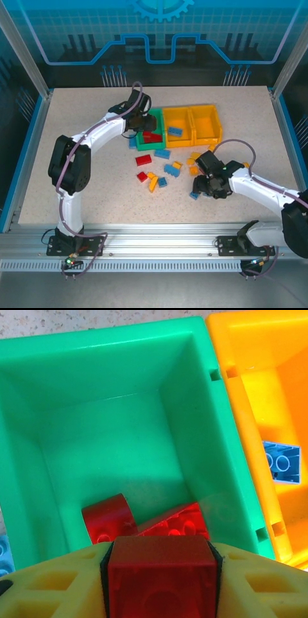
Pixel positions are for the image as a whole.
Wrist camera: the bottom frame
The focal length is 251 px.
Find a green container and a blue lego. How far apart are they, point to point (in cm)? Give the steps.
Green container: at (113, 432), depth ≈ 19.4 cm
Blue lego: at (282, 462), depth ≈ 20.6 cm
Gap in the image plane ≈ 13.9 cm
Depth gap = 20.6 − 19.4 = 1.2 cm
Straight-line distance = √(gap in the image plane² + depth gap²) = √(13.9² + 1.2²) = 14.0 cm
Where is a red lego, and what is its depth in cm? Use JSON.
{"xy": [161, 567], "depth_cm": 7.1}
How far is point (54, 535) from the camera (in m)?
0.145
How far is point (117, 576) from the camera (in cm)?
7.0
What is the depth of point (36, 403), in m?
0.167
